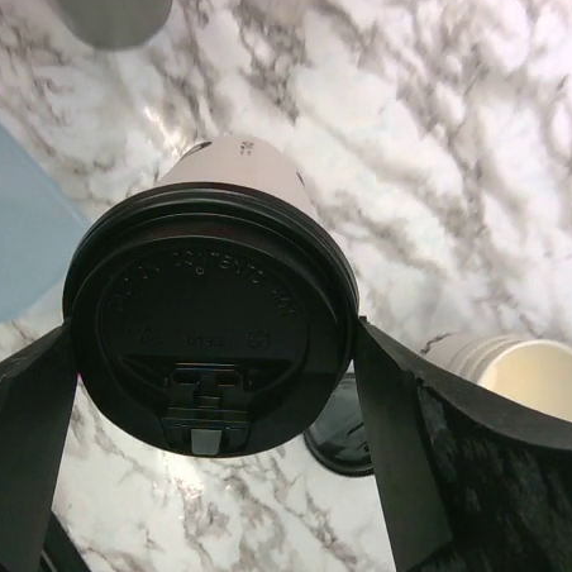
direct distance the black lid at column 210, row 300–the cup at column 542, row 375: 31 cm.
